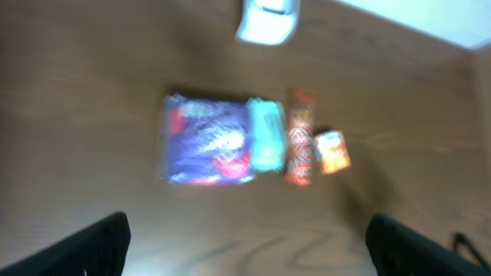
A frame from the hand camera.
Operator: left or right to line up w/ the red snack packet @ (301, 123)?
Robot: Right
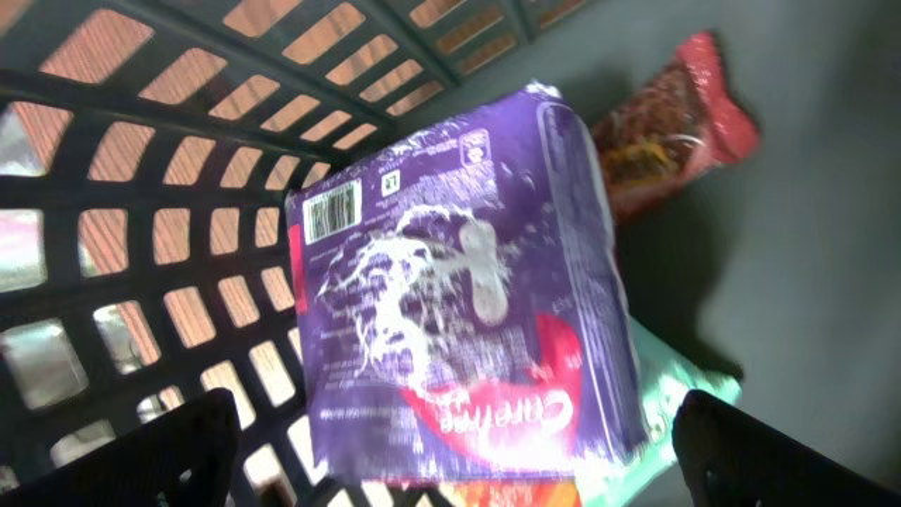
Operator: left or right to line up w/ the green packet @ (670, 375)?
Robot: Right
